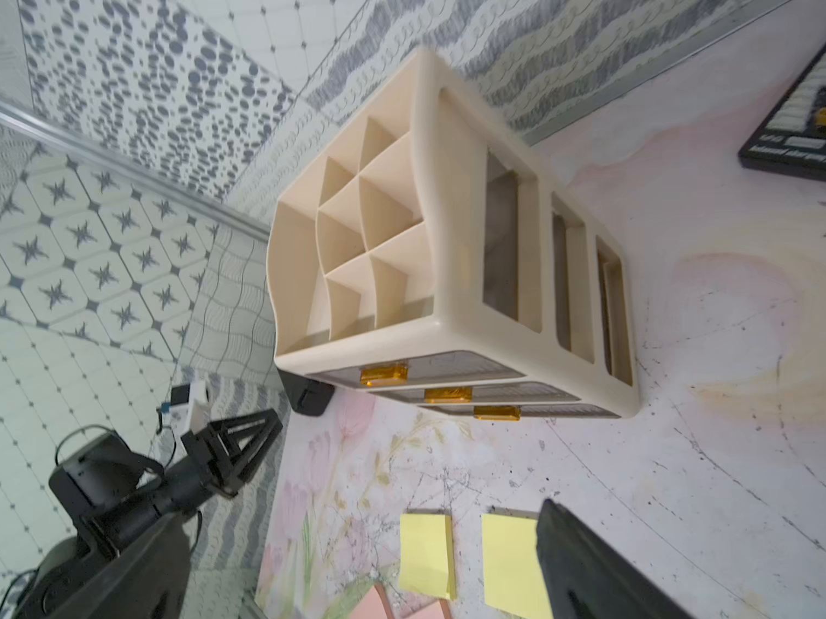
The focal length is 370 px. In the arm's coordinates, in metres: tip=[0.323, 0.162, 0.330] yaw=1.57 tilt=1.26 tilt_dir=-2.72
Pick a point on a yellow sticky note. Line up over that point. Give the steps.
Yellow sticky note: pixel (515, 590)
Going straight down, the gripper lands at: (724, 569)
Error right in the image ≈ -0.159 m
Error up in the image ≈ -0.013 m
Image right, in the arm's axes = (cos(yaw), sin(yaw)) = (cos(1.57), sin(1.57)) = (0.001, 1.000)
Image up, in the arm's axes = (-sin(yaw), cos(yaw)) = (-1.000, 0.001)
Move = error right × image right + error up × image up = -0.159 × (0.001, 1.000) + (-0.013) × (-1.000, 0.001) = (0.013, -0.159) m
Goal = tip + move = (0.323, 0.162) + (0.013, -0.159) = (0.336, 0.003) m
Distance to move = √(0.013² + (-0.159)²) = 0.160 m
Lined up before the move (within 0.02 m)? 0.160 ≥ 0.02, so no
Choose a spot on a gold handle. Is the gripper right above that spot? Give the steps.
Gold handle: pixel (381, 376)
Going straight down, the gripper lands at: (724, 569)
Error right in the image ≈ -0.101 m
Error up in the image ≈ 0.109 m
Image right, in the arm's axes = (cos(yaw), sin(yaw)) = (cos(1.57), sin(1.57)) = (0.001, 1.000)
Image up, in the arm's axes = (-sin(yaw), cos(yaw)) = (-1.000, 0.001)
Move = error right × image right + error up × image up = -0.101 × (0.001, 1.000) + 0.109 × (-1.000, 0.001) = (-0.109, -0.101) m
Goal = tip + move = (0.323, 0.162) + (-0.109, -0.101) = (0.214, 0.061) m
Distance to move = √((-0.109)² + (-0.101)²) = 0.149 m
Lined up (within 0.02 m)? 0.149 ≥ 0.02, so no
